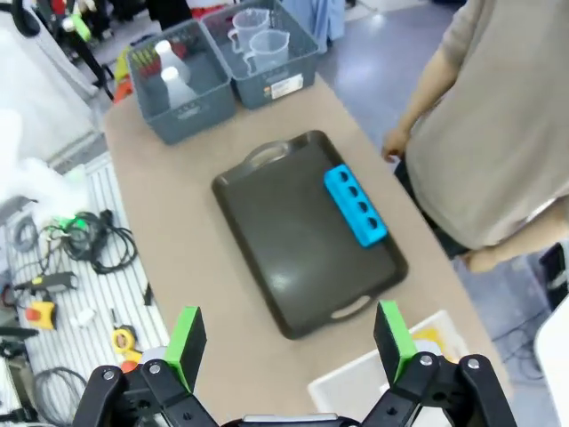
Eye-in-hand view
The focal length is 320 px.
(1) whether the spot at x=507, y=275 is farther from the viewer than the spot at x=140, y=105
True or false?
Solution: True.
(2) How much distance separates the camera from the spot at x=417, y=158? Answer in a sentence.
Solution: From where the picture was taken, the spot at x=417, y=158 is about 72.5 cm away.
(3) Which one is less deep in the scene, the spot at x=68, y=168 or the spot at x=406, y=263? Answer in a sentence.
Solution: In this photo, of the spot at x=68, y=168 and the spot at x=406, y=263, the one closer to the camera is the spot at x=406, y=263.
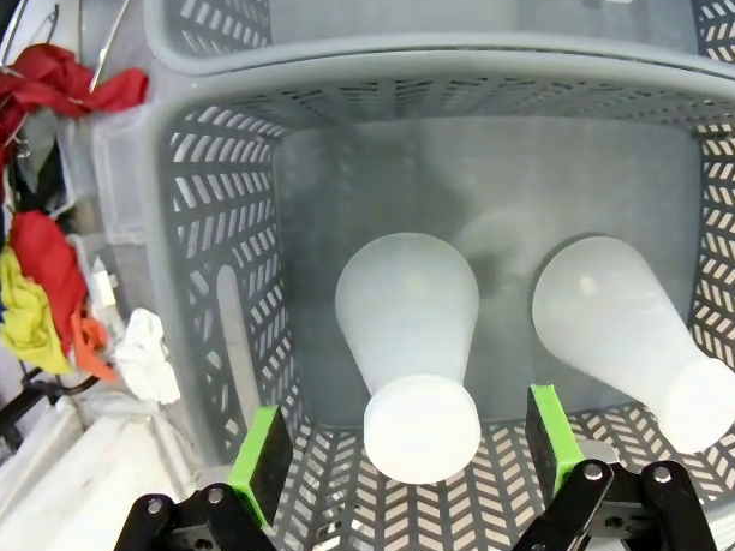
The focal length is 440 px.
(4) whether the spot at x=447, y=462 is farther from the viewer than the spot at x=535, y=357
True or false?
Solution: False.
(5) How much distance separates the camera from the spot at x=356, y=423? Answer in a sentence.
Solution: From where the picture was taken, the spot at x=356, y=423 is about 29.0 cm away.
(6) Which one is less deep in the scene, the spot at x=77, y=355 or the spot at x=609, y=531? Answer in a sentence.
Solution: In this photo, of the spot at x=77, y=355 and the spot at x=609, y=531, the one closer to the camera is the spot at x=609, y=531.
